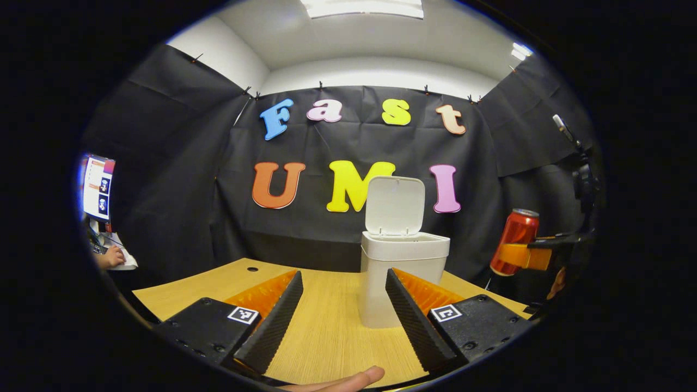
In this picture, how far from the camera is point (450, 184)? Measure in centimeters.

The range from the camera to point (450, 184) is 81.2 cm.

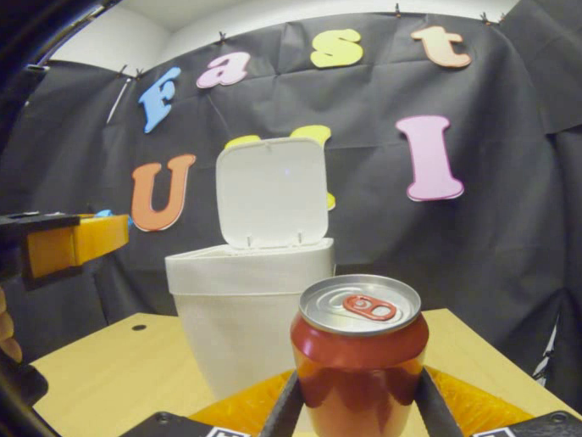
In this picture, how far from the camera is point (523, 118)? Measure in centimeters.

The range from the camera to point (523, 118) is 57.7 cm.

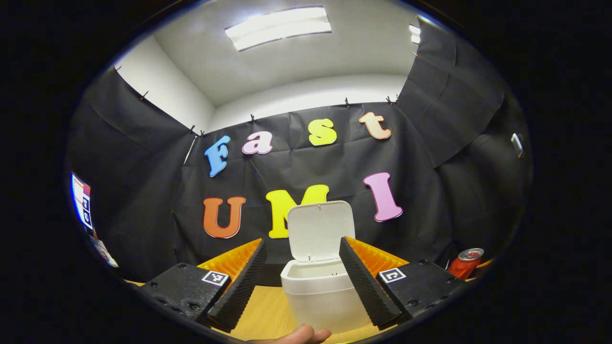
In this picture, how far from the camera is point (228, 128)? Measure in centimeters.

The range from the camera to point (228, 128) is 108.2 cm.

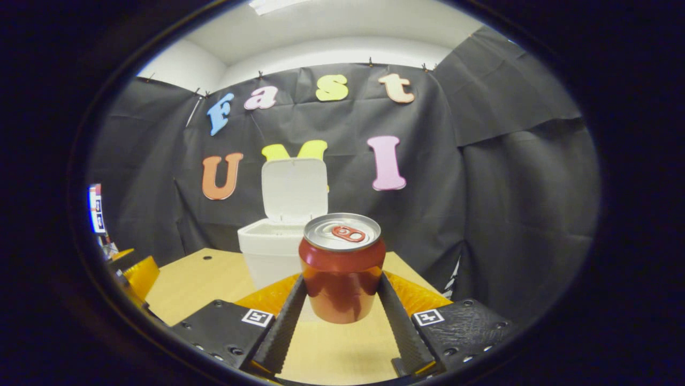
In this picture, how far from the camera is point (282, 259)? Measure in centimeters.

The range from the camera to point (282, 259) is 29.5 cm.

